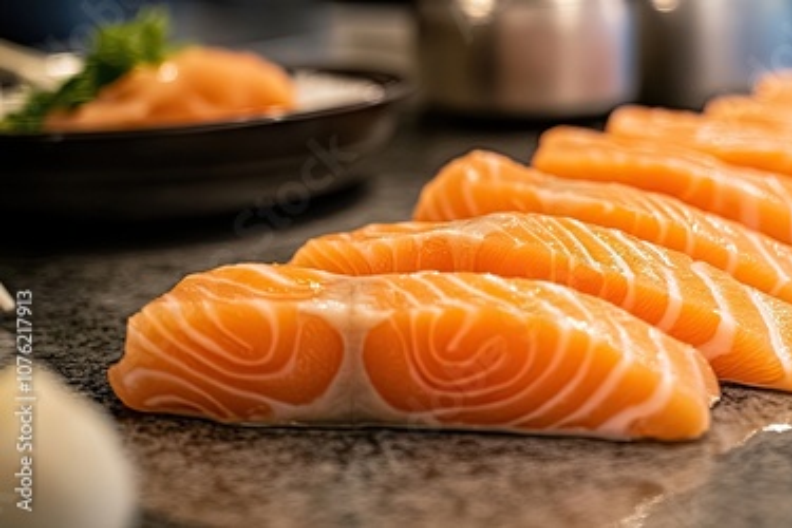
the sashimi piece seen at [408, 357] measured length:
9.5 centimetres
